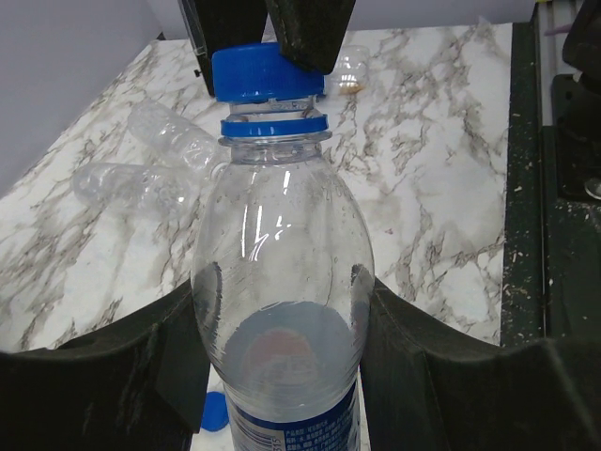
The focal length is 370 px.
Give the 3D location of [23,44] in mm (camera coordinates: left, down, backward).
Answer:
(445, -294, -579)

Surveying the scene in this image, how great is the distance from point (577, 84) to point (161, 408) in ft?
1.814

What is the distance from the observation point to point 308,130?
94 mm

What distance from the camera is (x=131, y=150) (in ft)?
1.868

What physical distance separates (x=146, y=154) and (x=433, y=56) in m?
0.458

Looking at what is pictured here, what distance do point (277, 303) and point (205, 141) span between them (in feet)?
1.306

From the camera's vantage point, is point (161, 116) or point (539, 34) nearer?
point (161, 116)

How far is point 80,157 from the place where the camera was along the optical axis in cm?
59.1

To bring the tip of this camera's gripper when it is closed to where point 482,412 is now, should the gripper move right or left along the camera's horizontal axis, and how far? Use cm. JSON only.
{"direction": "right", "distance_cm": 3.1}

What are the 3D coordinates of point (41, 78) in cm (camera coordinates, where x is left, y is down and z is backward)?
(43.9, -25.4, -61.1)

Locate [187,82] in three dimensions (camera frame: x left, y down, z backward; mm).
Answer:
(208, -266, -658)

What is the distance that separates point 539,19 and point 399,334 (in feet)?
2.186

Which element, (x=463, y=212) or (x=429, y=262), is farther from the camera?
(x=463, y=212)

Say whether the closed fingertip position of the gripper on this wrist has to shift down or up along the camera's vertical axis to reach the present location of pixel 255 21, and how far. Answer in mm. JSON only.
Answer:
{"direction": "up", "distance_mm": 81}

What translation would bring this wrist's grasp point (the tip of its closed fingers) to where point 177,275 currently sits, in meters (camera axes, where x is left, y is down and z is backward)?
(0.134, 0.032, -0.259)

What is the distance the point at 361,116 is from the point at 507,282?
0.930 feet

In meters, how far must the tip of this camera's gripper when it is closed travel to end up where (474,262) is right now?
0.258

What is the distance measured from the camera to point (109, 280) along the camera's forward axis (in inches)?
16.70

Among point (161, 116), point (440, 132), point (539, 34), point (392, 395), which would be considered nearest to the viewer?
point (392, 395)

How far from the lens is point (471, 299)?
0.325 m

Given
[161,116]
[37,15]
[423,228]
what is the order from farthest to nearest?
[37,15] → [161,116] → [423,228]

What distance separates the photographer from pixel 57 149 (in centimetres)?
62.0

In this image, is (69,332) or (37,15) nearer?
(69,332)

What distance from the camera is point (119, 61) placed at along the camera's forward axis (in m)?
0.743

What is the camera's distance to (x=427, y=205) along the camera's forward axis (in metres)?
0.393

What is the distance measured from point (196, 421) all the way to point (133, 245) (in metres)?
0.381

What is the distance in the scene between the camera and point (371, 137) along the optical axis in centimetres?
47.3
